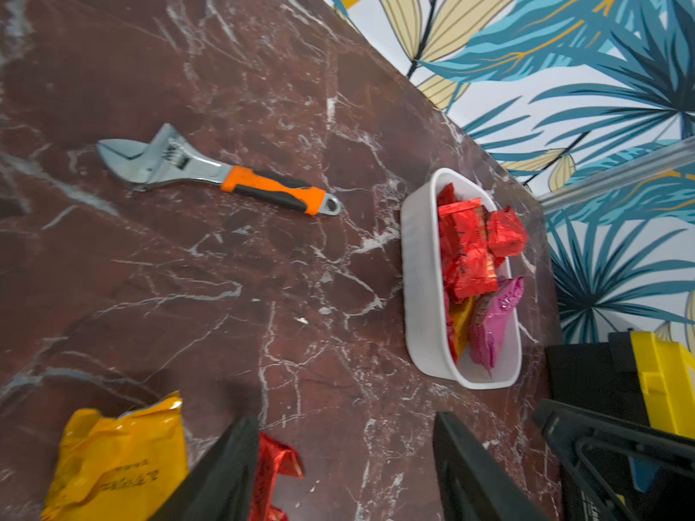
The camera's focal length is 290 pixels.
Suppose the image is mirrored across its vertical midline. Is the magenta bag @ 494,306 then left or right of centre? left
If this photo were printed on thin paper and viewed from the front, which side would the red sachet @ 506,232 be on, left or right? right
